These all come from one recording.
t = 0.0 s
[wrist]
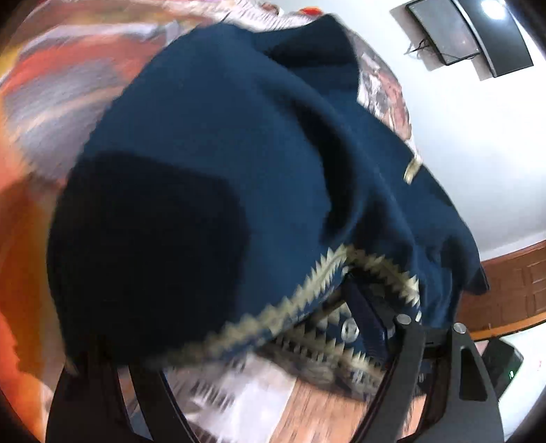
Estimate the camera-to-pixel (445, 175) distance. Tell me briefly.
That's 1174 millimetres.
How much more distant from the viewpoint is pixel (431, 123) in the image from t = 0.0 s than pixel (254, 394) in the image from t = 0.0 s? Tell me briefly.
I'd say 866 millimetres.
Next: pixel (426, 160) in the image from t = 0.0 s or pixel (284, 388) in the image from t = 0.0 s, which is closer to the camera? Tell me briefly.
I'd say pixel (284, 388) in the image from t = 0.0 s.
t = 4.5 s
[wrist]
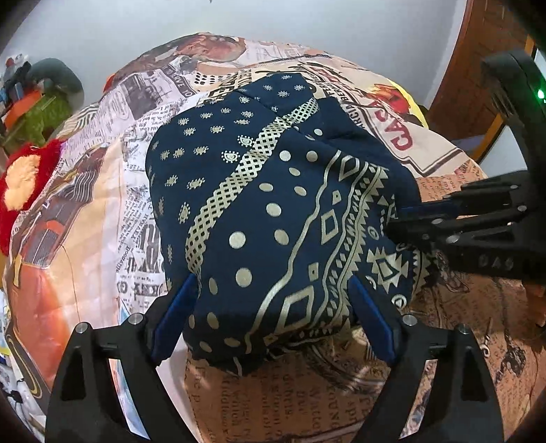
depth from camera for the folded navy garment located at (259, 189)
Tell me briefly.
120 millimetres, roughly.
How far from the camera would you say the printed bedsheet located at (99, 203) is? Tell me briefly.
The depth is 220 millimetres.
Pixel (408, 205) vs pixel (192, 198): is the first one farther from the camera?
yes
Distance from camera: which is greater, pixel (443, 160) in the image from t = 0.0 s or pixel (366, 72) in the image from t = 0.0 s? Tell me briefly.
Pixel (443, 160) in the image from t = 0.0 s, I'd say.
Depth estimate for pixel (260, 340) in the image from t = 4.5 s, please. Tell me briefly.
Maybe 90 millimetres.
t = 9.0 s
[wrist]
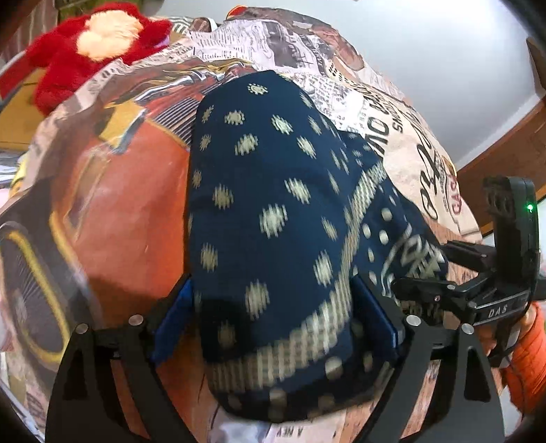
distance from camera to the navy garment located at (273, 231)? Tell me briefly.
Its depth is about 85 millimetres.
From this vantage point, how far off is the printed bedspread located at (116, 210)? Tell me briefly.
100 millimetres or so.
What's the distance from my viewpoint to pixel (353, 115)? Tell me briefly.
Roughly 293 millimetres.
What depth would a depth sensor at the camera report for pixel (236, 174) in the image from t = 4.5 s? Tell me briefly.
Looks like 127 millimetres.
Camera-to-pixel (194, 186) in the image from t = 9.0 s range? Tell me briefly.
Roughly 110 millimetres from the viewpoint.
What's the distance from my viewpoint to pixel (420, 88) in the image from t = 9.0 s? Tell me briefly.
Close to 1108 millimetres.
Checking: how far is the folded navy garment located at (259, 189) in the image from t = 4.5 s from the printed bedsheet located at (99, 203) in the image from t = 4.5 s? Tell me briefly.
That's roughly 250 millimetres.
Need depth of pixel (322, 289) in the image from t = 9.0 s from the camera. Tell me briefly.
Pixel (322, 289) in the image from t = 9.0 s sits about 82 millimetres away.
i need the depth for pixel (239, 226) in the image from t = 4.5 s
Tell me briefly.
The depth is 104 millimetres.
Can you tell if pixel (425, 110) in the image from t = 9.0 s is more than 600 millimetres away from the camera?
yes
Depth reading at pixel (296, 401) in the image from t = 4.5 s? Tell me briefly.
99 millimetres.
